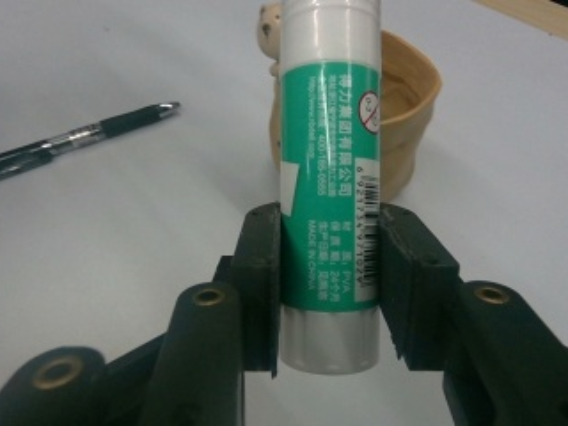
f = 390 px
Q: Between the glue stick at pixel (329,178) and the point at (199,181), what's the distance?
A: 174 millimeters
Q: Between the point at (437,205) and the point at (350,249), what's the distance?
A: 163 millimeters
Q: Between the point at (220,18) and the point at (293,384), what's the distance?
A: 316 millimeters
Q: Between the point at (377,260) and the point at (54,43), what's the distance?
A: 366 millimeters
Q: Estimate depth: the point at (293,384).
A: 171 millimeters
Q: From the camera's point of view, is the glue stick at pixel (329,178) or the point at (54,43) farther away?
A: the point at (54,43)
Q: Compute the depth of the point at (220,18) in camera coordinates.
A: 350 millimeters
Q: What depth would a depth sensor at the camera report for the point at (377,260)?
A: 82 millimeters
